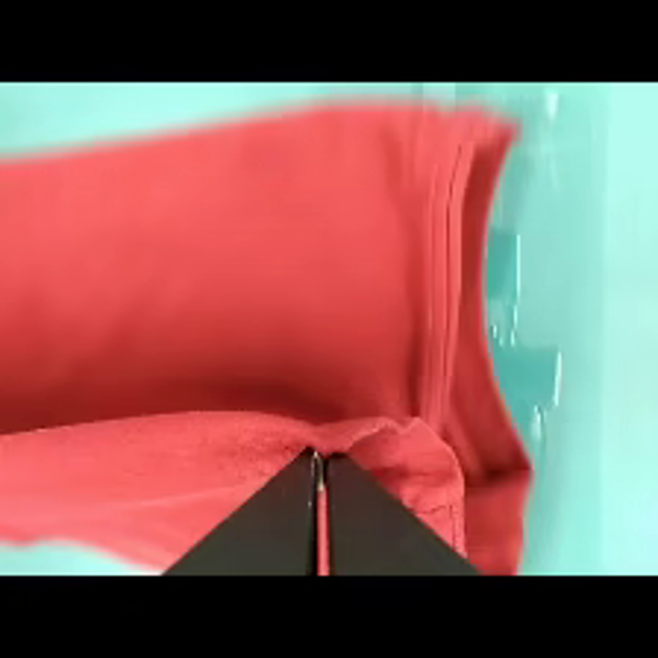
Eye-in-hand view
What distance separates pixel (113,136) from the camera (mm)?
311

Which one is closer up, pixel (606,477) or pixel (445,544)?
pixel (445,544)

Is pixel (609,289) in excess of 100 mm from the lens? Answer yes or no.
yes

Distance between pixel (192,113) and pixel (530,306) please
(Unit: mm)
175

